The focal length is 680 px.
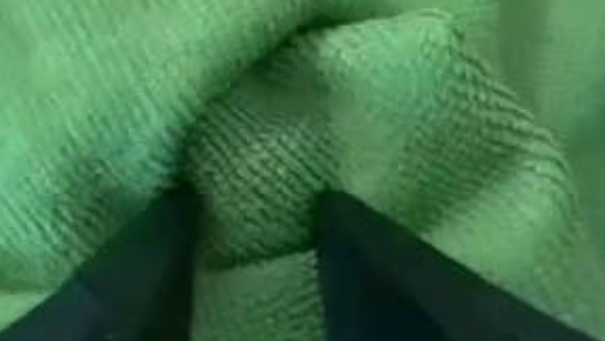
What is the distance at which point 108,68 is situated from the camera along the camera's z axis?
0.090 meters

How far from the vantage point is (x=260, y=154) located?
0.096 m

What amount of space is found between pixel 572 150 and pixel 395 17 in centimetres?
4.5

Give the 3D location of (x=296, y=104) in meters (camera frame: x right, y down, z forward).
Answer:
(-0.001, -0.010, 0.098)

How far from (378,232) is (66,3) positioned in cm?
5.3

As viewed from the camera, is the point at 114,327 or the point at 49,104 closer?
the point at 114,327

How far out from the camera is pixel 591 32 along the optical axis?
123mm

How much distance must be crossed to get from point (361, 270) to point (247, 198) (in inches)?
0.76

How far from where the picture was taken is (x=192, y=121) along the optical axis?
3.59 inches

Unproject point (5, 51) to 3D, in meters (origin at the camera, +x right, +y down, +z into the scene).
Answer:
(-0.043, -0.017, 0.092)

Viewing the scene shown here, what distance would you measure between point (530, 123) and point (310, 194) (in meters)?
0.032

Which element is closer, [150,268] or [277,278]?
[150,268]

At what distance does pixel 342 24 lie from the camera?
3.95 inches

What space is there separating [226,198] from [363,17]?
0.034 metres

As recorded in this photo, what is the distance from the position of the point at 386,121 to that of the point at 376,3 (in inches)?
0.74

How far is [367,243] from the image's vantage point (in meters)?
0.089

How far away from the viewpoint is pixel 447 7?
4.46 inches

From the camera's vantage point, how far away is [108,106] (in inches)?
3.52

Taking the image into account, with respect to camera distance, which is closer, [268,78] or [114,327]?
[114,327]

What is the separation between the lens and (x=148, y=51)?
0.296ft

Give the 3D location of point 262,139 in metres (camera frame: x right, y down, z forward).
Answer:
(-0.006, -0.004, 0.096)
